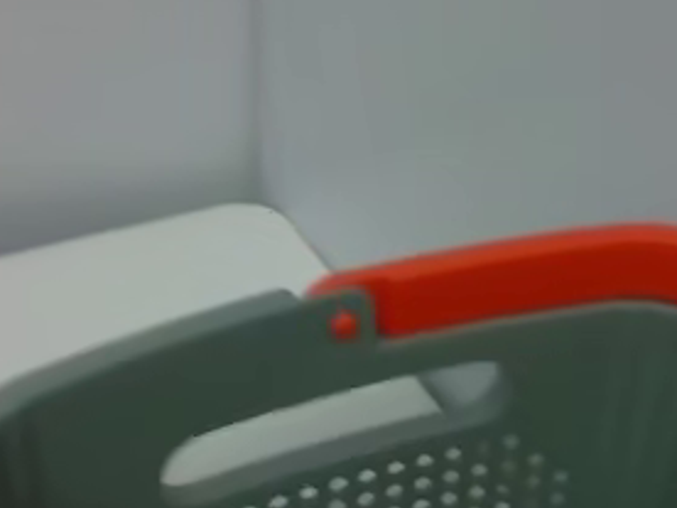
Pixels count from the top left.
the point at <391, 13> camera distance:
0.649 m
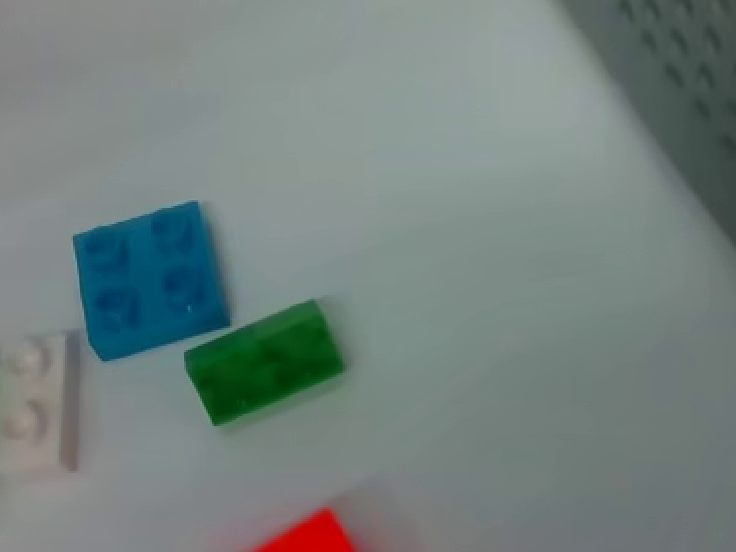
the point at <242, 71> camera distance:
0.319 m
